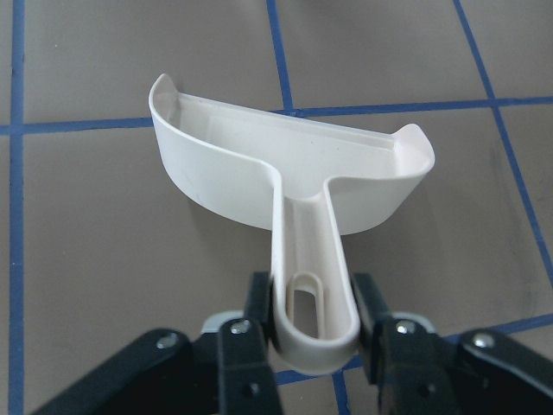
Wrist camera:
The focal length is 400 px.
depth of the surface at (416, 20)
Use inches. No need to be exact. 18 in
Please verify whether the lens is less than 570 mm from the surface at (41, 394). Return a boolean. true
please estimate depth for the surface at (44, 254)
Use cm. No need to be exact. 32 cm
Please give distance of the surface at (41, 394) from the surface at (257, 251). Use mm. 190 mm
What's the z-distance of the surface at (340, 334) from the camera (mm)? 134 mm
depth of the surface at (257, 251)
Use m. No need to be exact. 0.35 m
